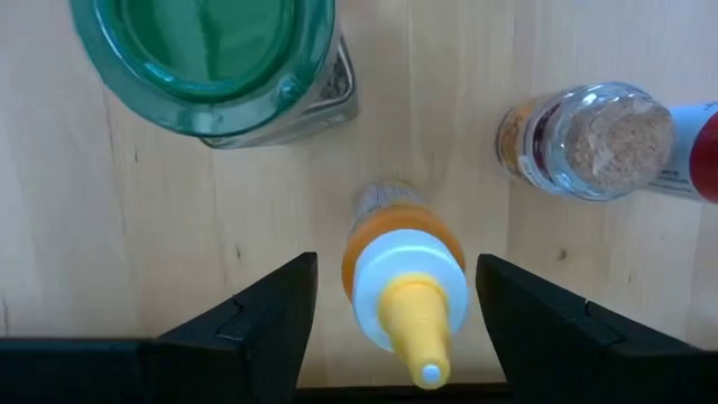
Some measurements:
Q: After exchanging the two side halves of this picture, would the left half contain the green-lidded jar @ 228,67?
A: no
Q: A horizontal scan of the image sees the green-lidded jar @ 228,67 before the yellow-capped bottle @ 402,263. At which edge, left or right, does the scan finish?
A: right
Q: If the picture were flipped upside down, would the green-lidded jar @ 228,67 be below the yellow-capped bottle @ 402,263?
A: yes
